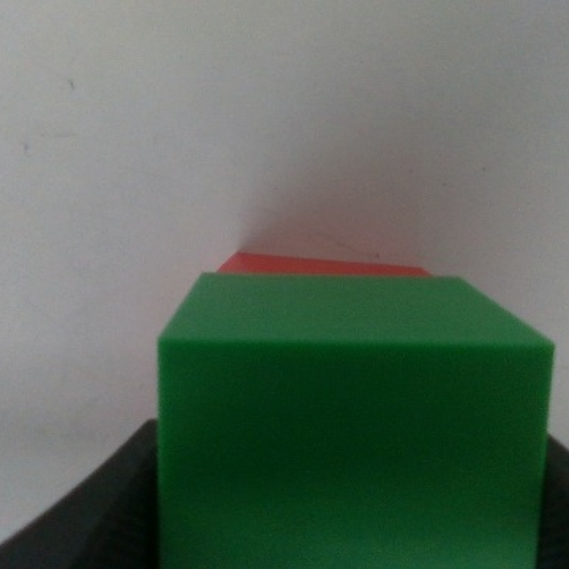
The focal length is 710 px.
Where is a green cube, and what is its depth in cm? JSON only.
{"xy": [354, 427], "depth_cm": 9.4}
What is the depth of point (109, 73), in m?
0.176
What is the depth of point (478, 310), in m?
0.117
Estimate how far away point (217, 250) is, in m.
0.180
